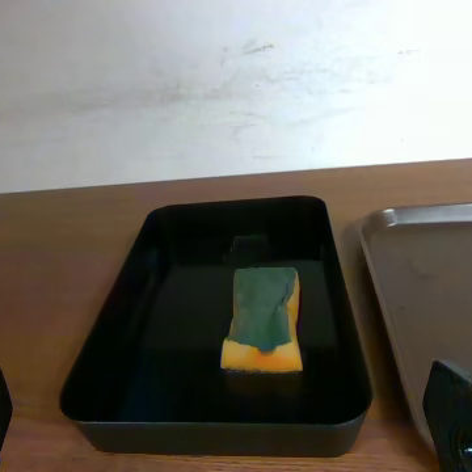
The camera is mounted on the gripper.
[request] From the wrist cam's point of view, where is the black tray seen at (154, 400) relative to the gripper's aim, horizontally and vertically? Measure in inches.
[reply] 1.8 inches to the left, 6.5 inches down
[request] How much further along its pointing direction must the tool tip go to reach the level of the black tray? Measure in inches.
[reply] 5.8 inches
